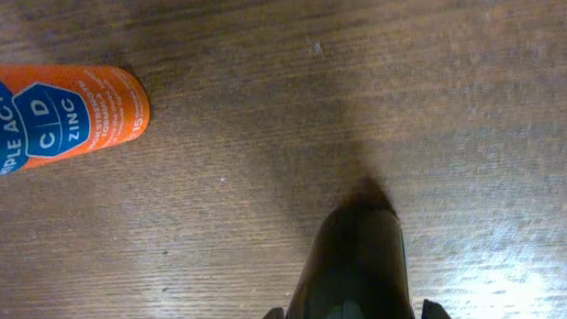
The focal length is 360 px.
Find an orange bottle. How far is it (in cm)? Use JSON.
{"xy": [68, 110], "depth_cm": 10.1}
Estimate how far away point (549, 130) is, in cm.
12.2
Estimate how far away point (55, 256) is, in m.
0.169
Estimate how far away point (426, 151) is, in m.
0.130
